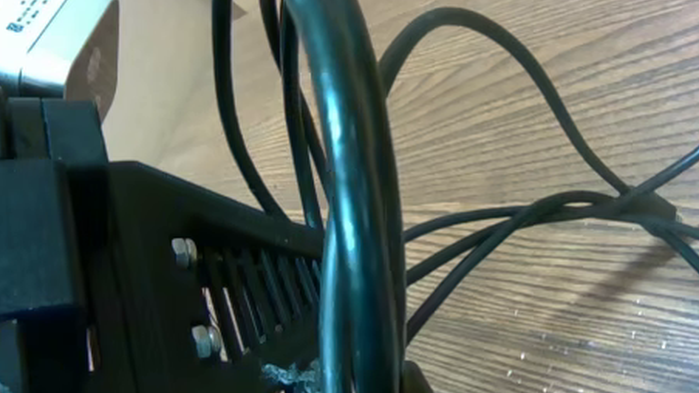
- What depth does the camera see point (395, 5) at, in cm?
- approx. 50.6 centimeters
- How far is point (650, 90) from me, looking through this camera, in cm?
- approx. 25.7 centimeters
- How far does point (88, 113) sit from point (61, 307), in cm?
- approx. 4.1 centimeters
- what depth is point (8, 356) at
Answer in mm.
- approx. 65 millimeters
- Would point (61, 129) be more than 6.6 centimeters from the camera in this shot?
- yes
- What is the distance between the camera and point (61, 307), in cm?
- approx. 7.0 centimeters
